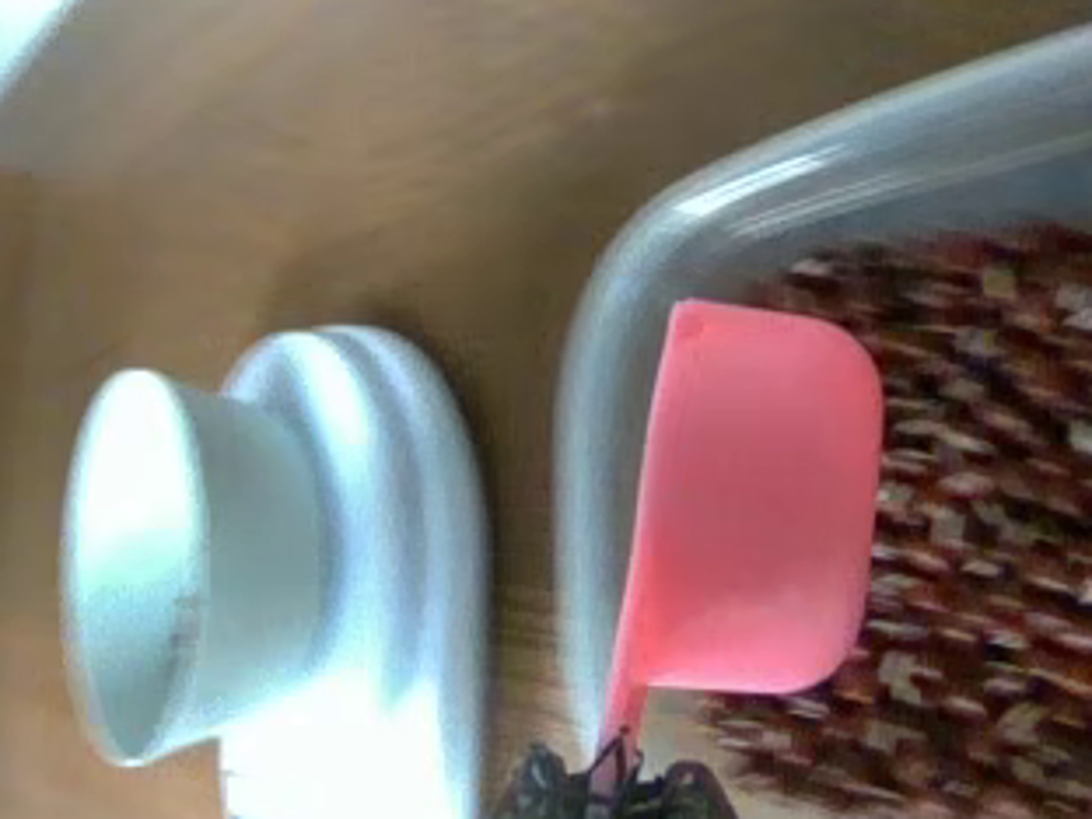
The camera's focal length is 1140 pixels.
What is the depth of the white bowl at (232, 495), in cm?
32.6
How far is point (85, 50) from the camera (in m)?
0.74
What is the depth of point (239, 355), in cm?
51.4
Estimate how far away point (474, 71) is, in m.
0.38
